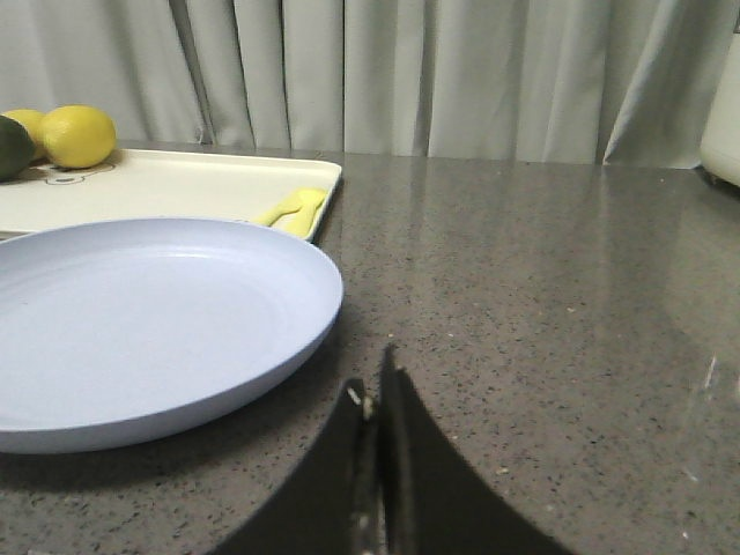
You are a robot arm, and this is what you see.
**Question:** Please compare point 155,177 and point 23,29 and say which is nearer to the camera.
**Answer:** Point 155,177.

**Question:** Need depth of point 53,239 from the camera.
**Answer:** Roughly 36.5cm.

**Question:** What's the distance to point 83,153 from the camera position?
**Answer:** Roughly 58.7cm.

